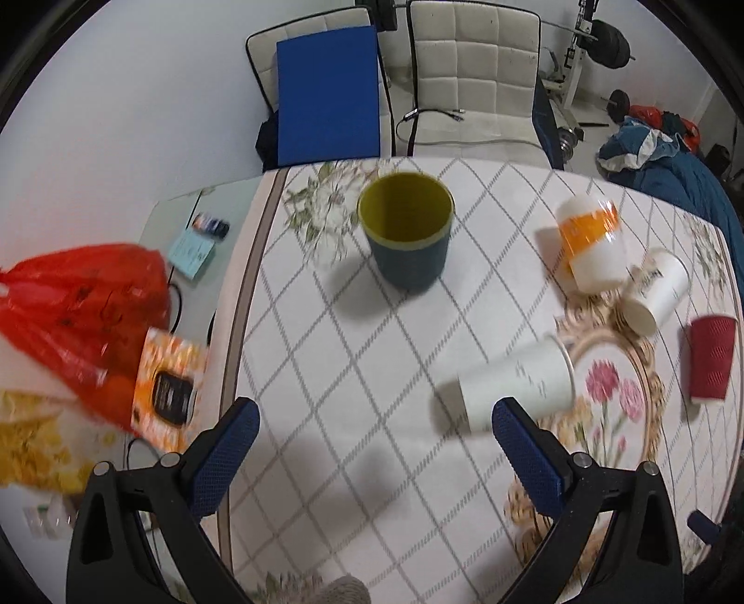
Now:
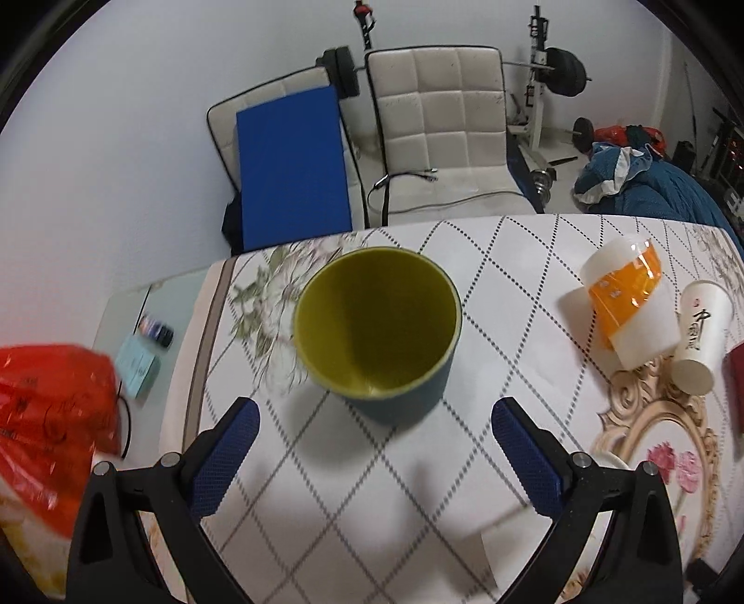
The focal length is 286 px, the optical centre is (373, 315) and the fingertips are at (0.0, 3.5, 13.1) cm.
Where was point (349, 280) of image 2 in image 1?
[383, 191]
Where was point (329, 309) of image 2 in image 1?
[371, 209]
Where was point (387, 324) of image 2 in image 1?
[408, 220]
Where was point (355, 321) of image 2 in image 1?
[388, 214]
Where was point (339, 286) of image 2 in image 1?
[377, 195]
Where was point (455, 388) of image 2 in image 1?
[451, 274]
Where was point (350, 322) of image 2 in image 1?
[385, 214]
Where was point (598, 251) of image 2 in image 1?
[570, 200]
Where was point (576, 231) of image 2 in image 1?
[564, 185]
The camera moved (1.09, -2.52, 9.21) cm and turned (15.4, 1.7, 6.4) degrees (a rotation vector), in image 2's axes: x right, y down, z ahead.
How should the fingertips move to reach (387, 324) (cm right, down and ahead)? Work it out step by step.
In image 1: (408, 220)
Lens distortion: too large to triangulate
Depth by eye ≈ 17.5 cm
Right of the camera = (x - centre x) · depth / focal length = (387 - 373) · 17.5 / 286 = 0.9 cm
Down from the camera = (y - centre y) · depth / focal length = (324 - 315) · 17.5 / 286 = 0.6 cm
Offset = (right, down, depth) - fingertips = (0.9, 0.6, 17.5) - (0.0, 3.5, 13.1) = (0.9, -2.9, 4.4) cm
Between the fingers? no
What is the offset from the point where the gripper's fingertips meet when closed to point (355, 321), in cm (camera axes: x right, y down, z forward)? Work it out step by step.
In image 1: (388, 214)
Lens distortion: too large to triangulate
Depth by eye ≈ 16.4 cm
Right of the camera = (x - centre x) · depth / focal length = (355 - 373) · 16.4 / 286 = -1.0 cm
Down from the camera = (y - centre y) · depth / focal length = (321 - 315) · 16.4 / 286 = 0.3 cm
Offset = (right, down, depth) - fingertips = (-1.0, 0.3, 16.4) - (0.0, 3.5, 13.1) = (-1.0, -3.2, 3.3) cm
Between the fingers? no
